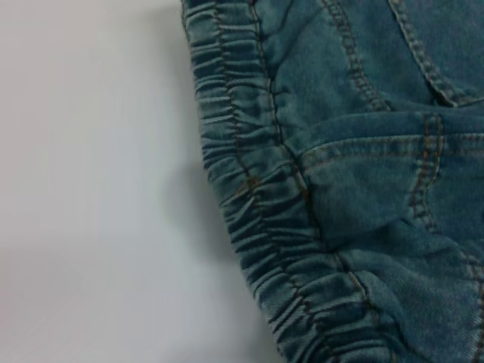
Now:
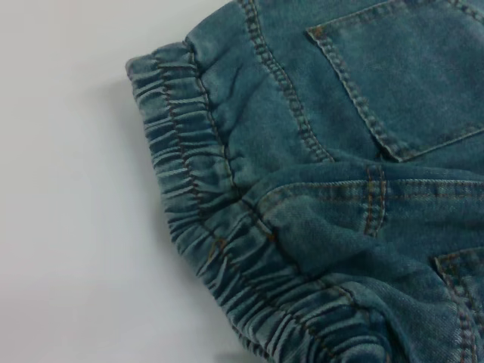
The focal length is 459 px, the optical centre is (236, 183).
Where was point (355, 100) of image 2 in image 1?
[411, 43]
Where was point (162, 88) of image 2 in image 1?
[214, 11]
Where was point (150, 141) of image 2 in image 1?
[194, 66]
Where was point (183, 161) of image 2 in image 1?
[226, 89]
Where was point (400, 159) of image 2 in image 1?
[455, 104]
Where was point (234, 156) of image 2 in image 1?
[280, 90]
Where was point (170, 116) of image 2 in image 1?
[218, 42]
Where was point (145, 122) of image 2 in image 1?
[192, 46]
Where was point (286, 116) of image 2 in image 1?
[338, 53]
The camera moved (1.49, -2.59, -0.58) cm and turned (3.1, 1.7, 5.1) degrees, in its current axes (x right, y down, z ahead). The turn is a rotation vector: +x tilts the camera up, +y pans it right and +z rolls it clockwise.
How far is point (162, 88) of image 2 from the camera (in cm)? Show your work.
Same point in image 1: (214, 11)
Lens distortion: small
Without the rotation = (214, 11) rotated by (-3.1, -1.7, -5.1) degrees = (187, 42)
Shift in y = 42 - 88 = -46 px
Pixels from centre = 42 - 183 = -141 px
Depth = (focal length · move down - pixels from centre · move ahead) / shift = (459 · (-2.59) - (-141) · (-0.58)) / (-46) = (-1188.81 - 81.78) / (-46) = -1270.59 / (-46) = 27.6 cm
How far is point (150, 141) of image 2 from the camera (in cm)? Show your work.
Same point in image 1: (194, 66)
Lens distortion: small
Without the rotation = (194, 66) rotated by (-3.1, -1.7, -5.1) degrees = (172, 96)
Shift in y = 96 - 141 = -45 px
Pixels from centre = 96 - 183 = -87 px
Depth = (focal length · move down - pixels from centre · move ahead) / shift = (459 · (-2.59) - (-87) · (-0.58)) / (-45) = (-1188.81 - 50.46) / (-45) = -1239.27 / (-45) = 27.5 cm
